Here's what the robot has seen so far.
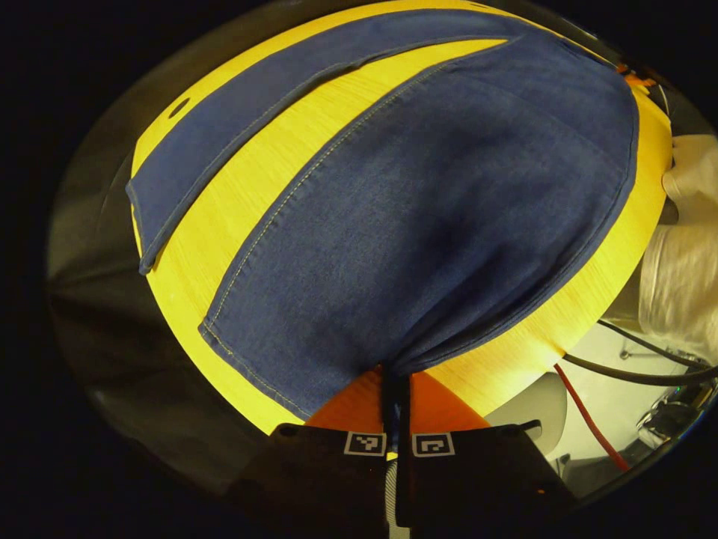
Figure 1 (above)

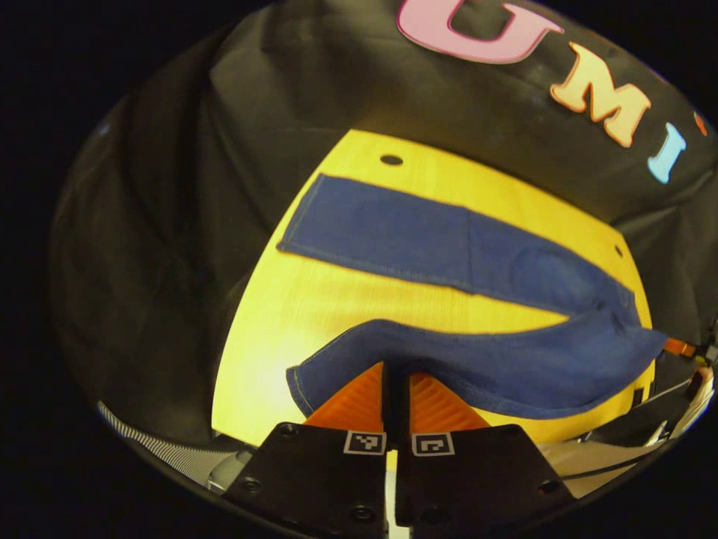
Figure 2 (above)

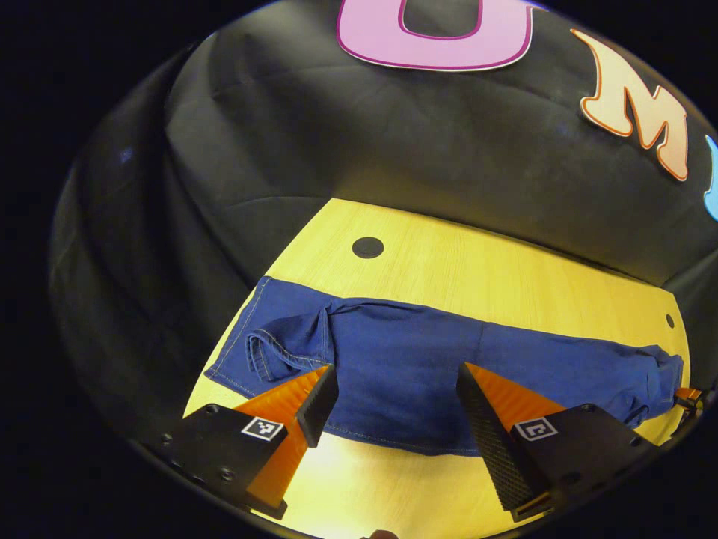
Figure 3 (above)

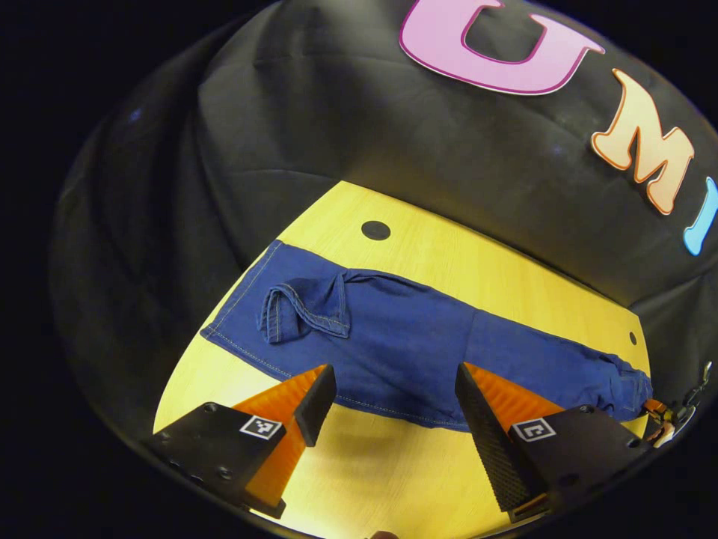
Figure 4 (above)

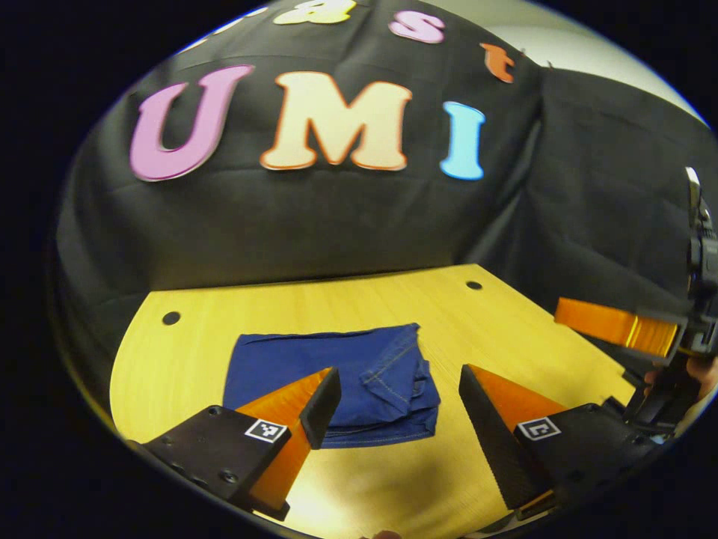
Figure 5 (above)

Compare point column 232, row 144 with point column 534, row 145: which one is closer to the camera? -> point column 232, row 144
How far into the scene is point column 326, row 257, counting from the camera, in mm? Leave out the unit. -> 599
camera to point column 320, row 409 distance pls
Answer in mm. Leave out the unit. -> 98
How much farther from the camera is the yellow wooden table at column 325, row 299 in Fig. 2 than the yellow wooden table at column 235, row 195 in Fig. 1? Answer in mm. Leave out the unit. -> 127
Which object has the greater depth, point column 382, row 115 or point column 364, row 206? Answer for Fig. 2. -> point column 382, row 115
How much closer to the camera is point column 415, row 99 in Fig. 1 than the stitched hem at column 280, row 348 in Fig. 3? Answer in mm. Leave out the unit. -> 136
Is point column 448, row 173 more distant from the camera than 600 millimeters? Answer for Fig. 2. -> no
